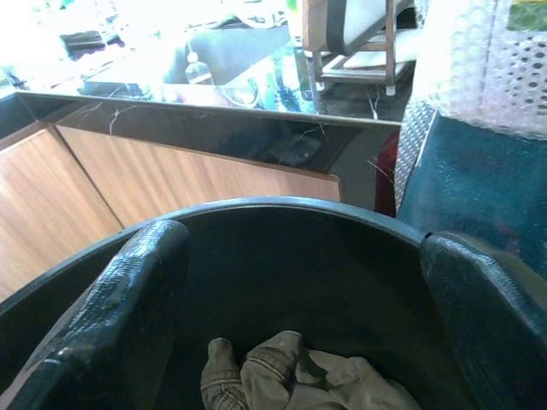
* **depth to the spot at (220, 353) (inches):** 11
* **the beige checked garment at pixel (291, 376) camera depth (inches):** 10
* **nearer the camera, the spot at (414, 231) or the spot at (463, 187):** spot at (414, 231)
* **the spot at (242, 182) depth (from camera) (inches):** 27
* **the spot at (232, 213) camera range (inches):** 9
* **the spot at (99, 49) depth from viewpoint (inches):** 40
